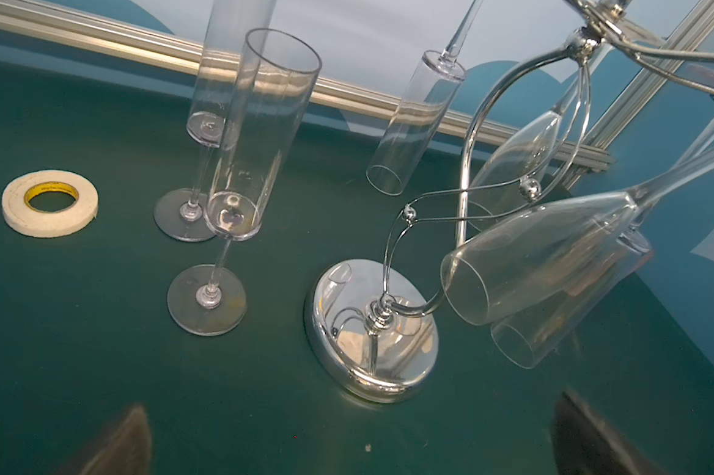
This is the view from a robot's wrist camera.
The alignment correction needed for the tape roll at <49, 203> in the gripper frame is 0.269 m to the left and 0.096 m down.
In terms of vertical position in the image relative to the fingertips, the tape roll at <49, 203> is further up.
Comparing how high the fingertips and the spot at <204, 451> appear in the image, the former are higher.
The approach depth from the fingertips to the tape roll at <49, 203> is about 0.273 m.
